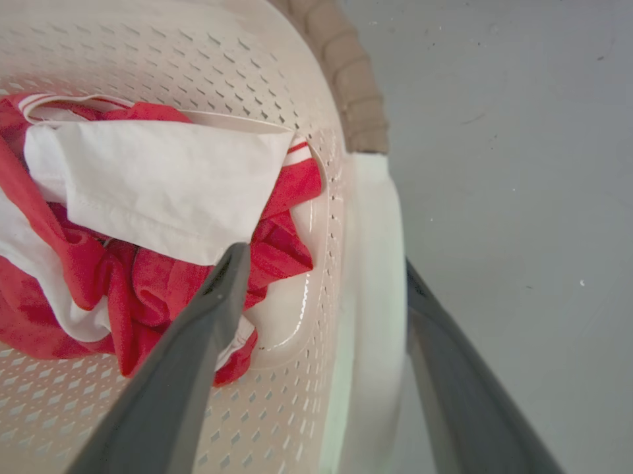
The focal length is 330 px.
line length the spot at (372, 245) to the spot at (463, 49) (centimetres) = 20
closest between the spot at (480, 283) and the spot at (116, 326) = spot at (116, 326)
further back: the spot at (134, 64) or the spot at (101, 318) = spot at (101, 318)
